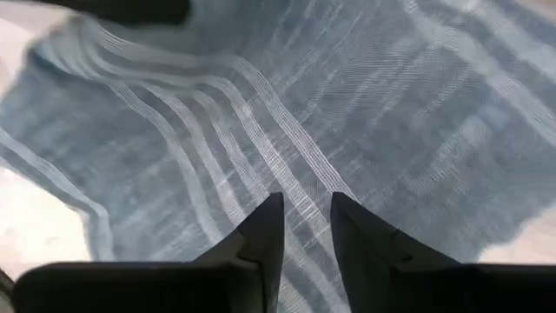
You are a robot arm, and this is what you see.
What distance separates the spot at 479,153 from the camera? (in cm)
13.6cm
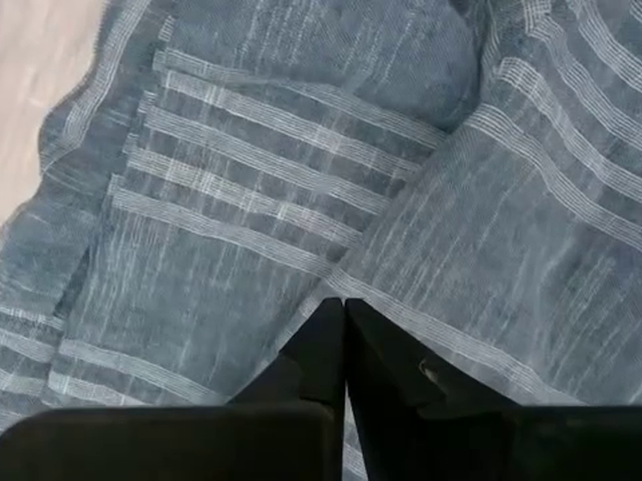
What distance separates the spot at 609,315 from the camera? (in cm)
17.6cm
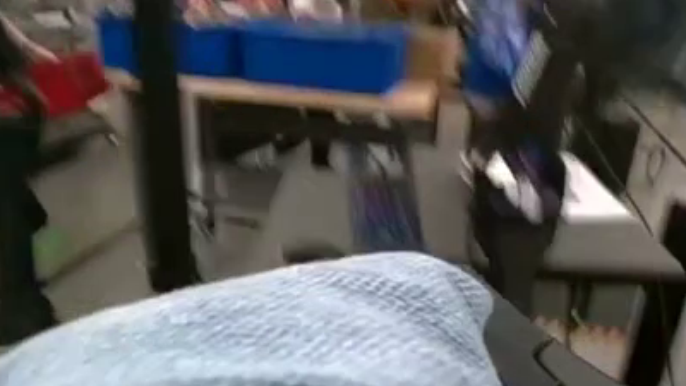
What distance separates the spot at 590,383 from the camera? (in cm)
6.2cm
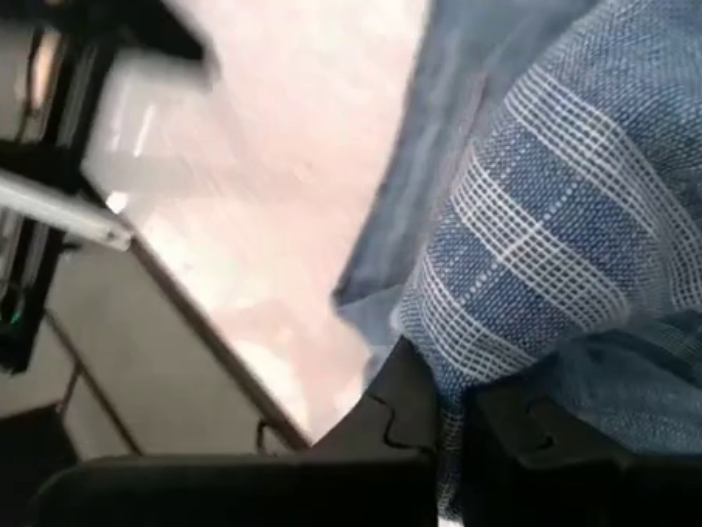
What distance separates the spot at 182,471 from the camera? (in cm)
3.6cm
